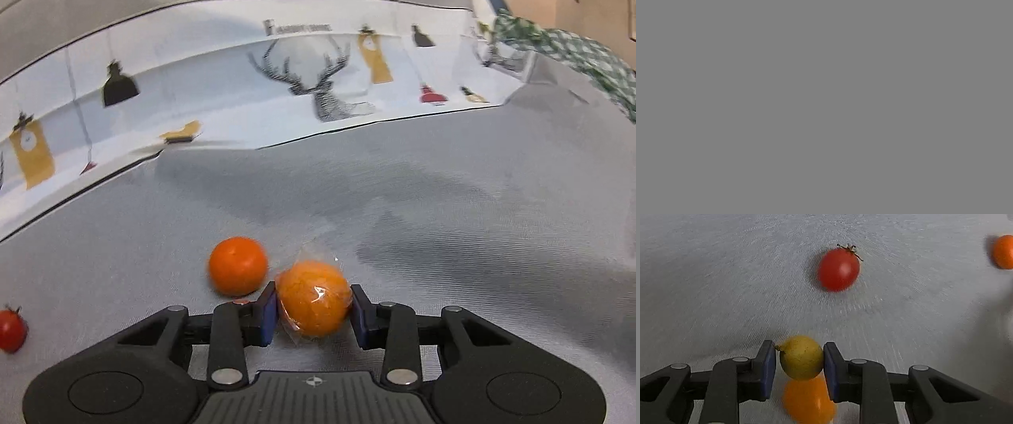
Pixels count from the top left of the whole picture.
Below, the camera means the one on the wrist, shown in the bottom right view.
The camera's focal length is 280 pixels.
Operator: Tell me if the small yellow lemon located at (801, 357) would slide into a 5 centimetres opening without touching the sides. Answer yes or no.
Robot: Yes
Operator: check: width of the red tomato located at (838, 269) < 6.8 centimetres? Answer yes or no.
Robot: Yes
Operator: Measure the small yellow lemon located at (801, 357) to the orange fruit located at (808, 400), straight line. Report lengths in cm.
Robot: 5.5
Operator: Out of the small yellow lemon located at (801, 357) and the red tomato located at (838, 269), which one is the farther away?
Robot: red tomato
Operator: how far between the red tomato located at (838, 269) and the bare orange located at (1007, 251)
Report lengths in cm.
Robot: 18.4
